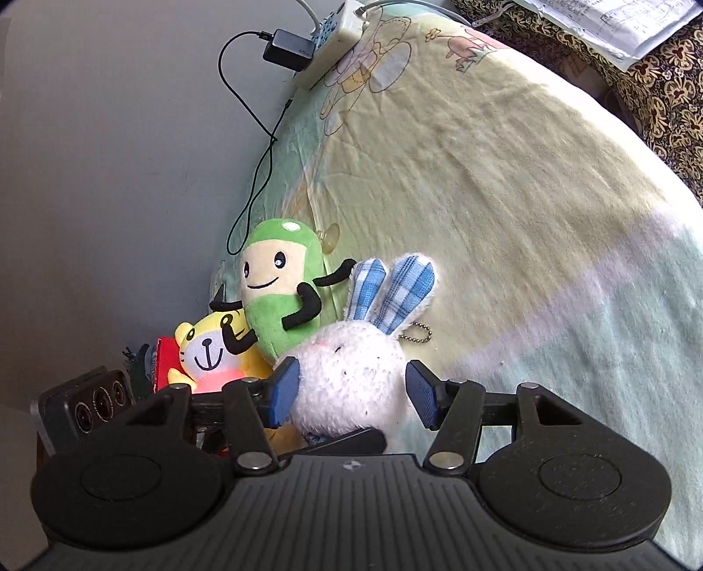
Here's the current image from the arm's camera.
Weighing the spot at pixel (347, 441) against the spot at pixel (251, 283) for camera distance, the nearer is the spot at pixel (347, 441).
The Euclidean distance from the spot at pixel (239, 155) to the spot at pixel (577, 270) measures 65.6cm.
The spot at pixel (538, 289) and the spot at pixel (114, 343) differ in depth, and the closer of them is the spot at pixel (538, 289).
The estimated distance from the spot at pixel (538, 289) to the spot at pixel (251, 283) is 21.1cm.
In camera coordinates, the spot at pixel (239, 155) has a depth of 61.5cm.
